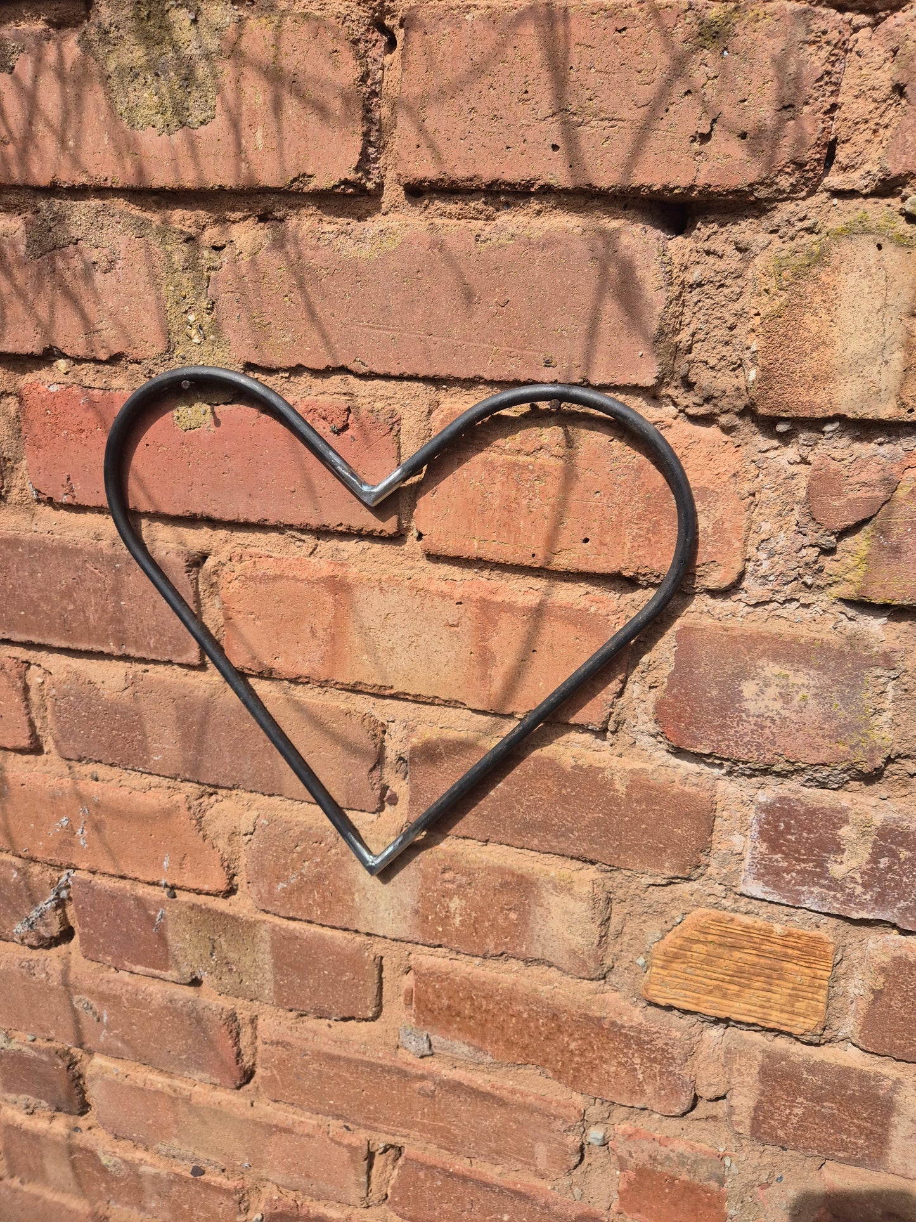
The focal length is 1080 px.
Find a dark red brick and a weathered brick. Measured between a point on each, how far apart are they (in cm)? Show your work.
Dark red brick: at (776, 697), depth ~ 54.9 cm
Weathered brick: at (449, 299), depth ~ 54.3 cm
Offset in the image plane ~ 26.1 cm
Depth offset = 54.9 - 54.3 = 0.6 cm
Distance = sqrt(offset in the image plane**2 + depth offset**2) = sqrt(26.1**2 + 0.6**2) = 26.1 cm
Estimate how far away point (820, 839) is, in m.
0.559
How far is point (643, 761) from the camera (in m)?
0.584
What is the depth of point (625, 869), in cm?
59.8
